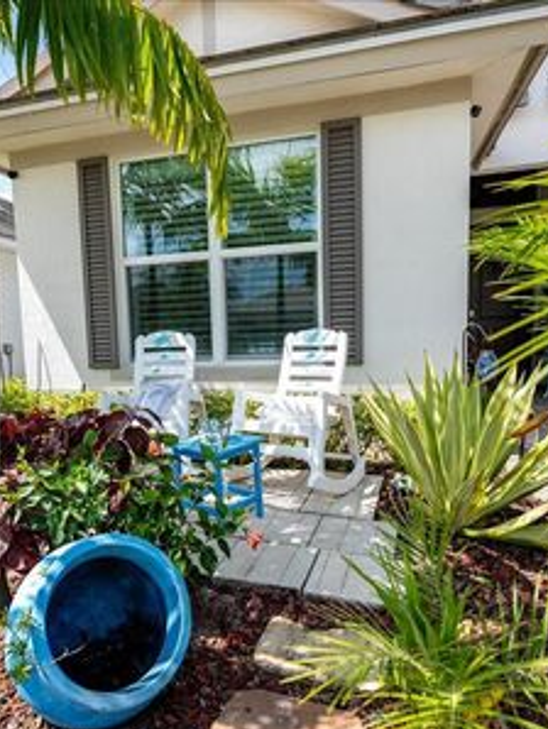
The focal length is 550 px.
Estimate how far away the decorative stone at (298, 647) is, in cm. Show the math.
Opposite edges: (268, 621), (340, 637)
Physical size ≈ 28.0 cm
Apparent size = √((340 − 268)² + (637 − 621)²) = 74 px
Distance = focal length × physical size / apparent size = 550 × 28.0 / 74 = 208.1 cm
